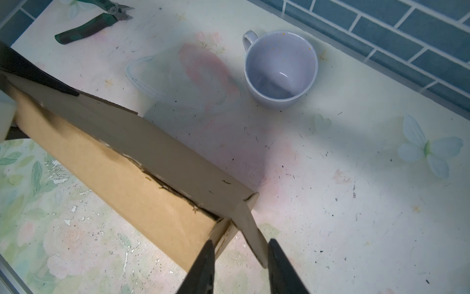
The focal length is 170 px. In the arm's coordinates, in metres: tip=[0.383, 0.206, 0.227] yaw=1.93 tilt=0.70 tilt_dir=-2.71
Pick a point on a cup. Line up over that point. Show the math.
Cup: pixel (281, 59)
Spot straight below the gripper: (245, 210)
Offset right in the image ≈ 0.072 m
Offset up in the image ≈ 0.262 m
Image right, in the arm's axes = (cos(yaw), sin(yaw)) = (cos(1.93), sin(1.93)) = (-0.352, 0.936)
Image up, in the arm's axes = (-sin(yaw), cos(yaw)) = (-0.936, -0.352)
Move = offset right × image right + offset up × image up = 0.072 × (-0.352, 0.936) + 0.262 × (-0.936, -0.352) = (-0.271, -0.025) m
Target = tip + move = (0.383, 0.206) + (-0.271, -0.025) = (0.112, 0.181) m
Length of the move = √((-0.271)² + (-0.025)²) = 0.272 m
Lined up already (within 0.02 m)? 0.272 ≥ 0.02, so no
